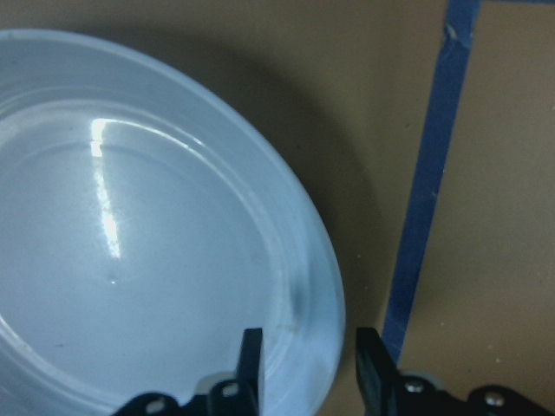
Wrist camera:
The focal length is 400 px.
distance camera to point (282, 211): 157 millimeters
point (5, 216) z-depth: 177 millimeters
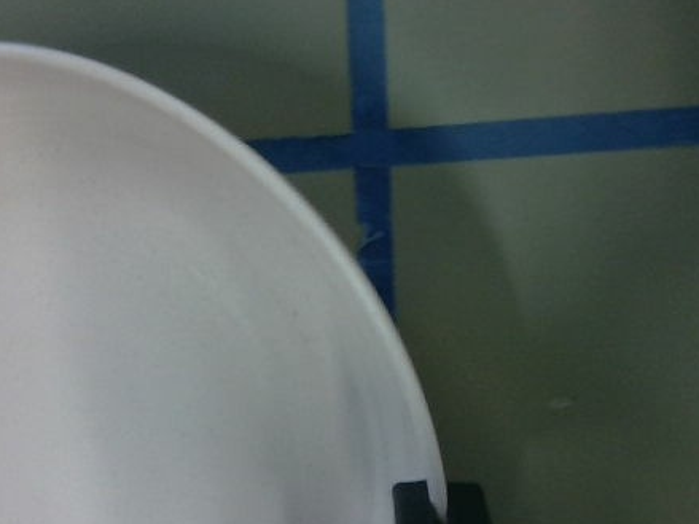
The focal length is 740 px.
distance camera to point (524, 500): 216 millimeters
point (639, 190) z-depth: 196 millimeters
